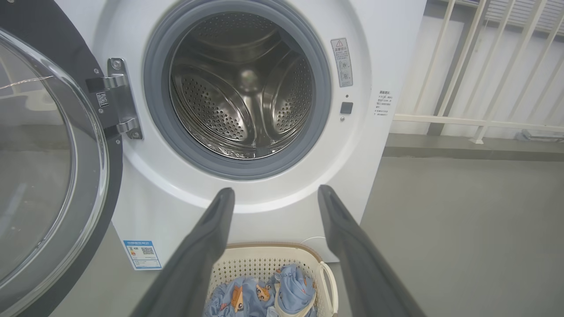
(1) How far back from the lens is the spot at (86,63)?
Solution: 27.6 cm
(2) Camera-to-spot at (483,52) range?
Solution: 113.2 cm
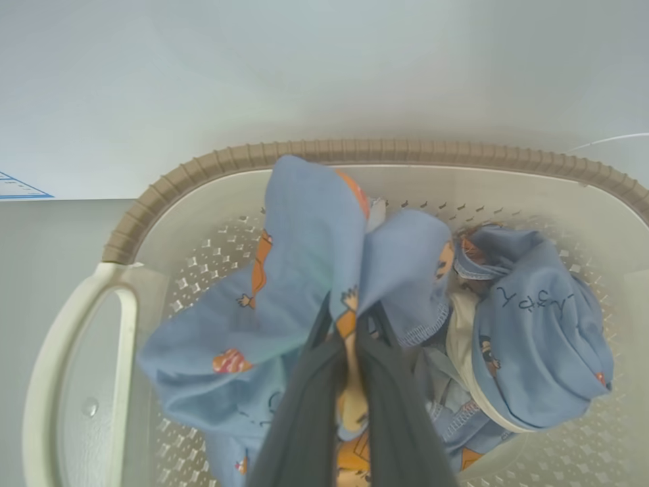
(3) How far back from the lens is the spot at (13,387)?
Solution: 28.6 cm
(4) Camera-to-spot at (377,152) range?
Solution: 16.8 cm
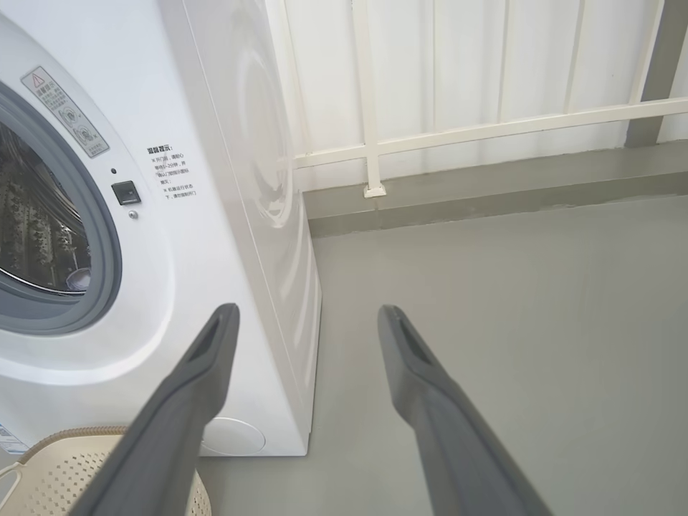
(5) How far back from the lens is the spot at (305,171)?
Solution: 115.5 cm
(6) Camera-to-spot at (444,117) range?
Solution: 106.2 cm
